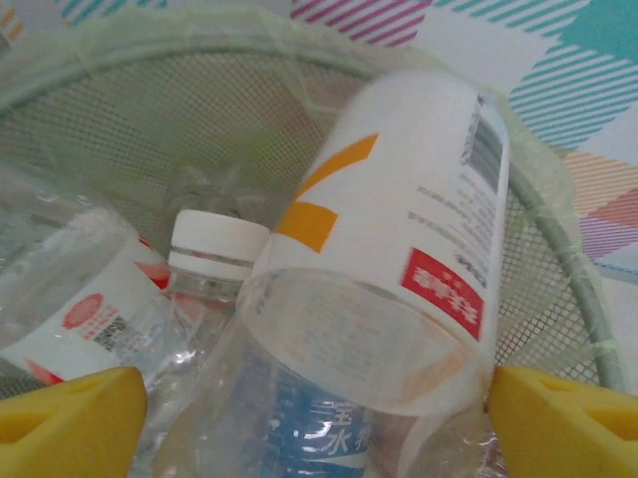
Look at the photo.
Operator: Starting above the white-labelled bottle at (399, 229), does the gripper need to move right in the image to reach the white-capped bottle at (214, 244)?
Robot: No.
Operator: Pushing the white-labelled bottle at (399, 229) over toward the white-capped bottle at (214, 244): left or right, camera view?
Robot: Left.
